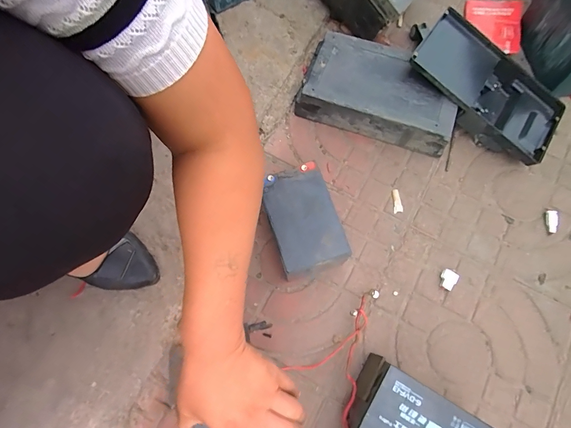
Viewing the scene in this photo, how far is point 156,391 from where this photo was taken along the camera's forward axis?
0.488m

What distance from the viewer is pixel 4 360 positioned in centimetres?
47.5

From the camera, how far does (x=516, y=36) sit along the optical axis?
2.247ft

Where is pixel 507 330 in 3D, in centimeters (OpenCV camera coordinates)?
(34.6, 18.2, 50.8)

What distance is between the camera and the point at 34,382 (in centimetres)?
46.5

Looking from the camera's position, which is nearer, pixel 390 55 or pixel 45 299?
pixel 45 299

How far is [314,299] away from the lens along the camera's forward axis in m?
0.531

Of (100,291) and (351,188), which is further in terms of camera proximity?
(351,188)

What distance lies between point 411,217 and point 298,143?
0.241 m

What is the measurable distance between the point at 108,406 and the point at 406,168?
0.606 meters

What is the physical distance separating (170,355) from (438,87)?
615 mm

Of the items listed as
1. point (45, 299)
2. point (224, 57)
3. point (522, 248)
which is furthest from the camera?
point (522, 248)

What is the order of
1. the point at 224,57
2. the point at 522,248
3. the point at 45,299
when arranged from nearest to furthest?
the point at 224,57 < the point at 45,299 < the point at 522,248

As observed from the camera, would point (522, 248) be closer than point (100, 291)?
No

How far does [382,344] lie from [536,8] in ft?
2.443

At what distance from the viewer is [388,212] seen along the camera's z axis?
1.887 ft

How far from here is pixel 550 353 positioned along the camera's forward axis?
1.638 ft

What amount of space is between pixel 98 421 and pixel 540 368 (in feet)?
2.133

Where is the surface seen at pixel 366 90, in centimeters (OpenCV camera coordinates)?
(14.2, -21.5, 58.2)

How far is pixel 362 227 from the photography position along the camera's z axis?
0.566 metres

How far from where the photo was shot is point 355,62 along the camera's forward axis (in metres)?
0.597

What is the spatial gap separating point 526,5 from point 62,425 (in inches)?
44.44

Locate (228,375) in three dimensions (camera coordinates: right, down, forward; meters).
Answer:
(-0.053, 0.151, 0.308)
